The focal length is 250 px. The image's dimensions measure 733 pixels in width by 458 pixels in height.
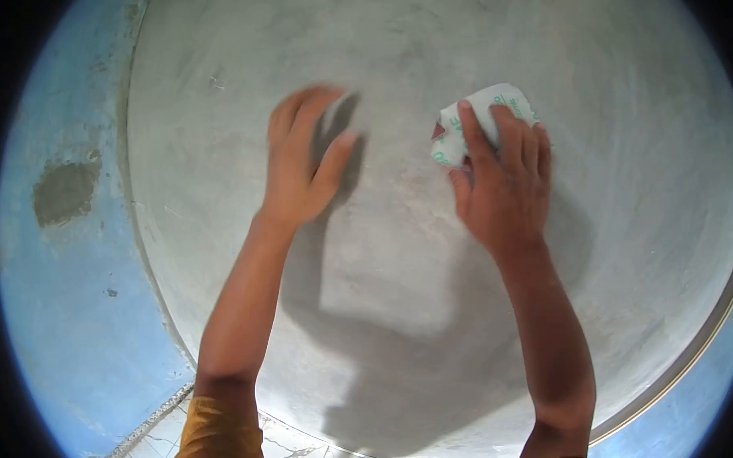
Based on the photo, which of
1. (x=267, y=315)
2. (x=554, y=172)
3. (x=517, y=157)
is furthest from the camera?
(x=267, y=315)

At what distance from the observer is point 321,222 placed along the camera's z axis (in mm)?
354

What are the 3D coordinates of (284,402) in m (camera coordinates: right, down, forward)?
(-0.356, 0.729, 0.823)

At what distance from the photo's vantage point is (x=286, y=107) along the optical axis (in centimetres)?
22.6

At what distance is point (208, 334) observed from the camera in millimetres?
252

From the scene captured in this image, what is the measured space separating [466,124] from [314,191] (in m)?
0.17

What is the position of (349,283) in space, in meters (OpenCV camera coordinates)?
(-0.027, 0.085, 0.387)

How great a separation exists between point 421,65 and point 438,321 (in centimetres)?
36.0

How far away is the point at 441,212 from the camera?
0.959 ft

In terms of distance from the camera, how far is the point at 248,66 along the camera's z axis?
28.0cm

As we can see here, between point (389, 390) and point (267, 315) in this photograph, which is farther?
point (389, 390)

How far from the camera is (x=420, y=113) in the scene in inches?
9.87

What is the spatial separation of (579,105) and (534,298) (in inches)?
8.99

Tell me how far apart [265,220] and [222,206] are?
0.23 m

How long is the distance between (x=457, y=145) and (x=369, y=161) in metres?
0.11

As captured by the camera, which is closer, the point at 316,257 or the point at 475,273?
the point at 475,273

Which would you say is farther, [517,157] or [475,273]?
[475,273]

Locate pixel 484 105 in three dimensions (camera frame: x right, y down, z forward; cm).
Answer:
(12.4, -13.3, 22.0)

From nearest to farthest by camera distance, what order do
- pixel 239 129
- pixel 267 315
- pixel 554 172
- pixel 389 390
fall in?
1. pixel 554 172
2. pixel 267 315
3. pixel 239 129
4. pixel 389 390

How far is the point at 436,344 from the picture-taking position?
38.8 cm

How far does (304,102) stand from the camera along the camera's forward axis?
21.9 centimetres

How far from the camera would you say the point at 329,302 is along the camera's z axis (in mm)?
421

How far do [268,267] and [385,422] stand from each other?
2.282ft
